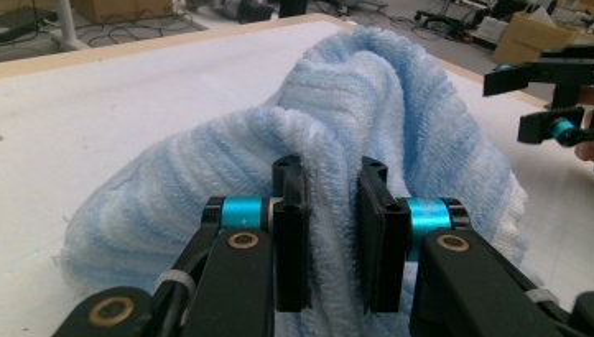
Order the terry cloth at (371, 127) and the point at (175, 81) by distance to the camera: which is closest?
terry cloth at (371, 127)

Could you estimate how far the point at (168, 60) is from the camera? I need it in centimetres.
39.7

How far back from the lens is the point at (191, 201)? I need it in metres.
0.120

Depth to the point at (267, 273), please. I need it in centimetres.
6.1

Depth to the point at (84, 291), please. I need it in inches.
6.2

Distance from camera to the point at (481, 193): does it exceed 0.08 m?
yes

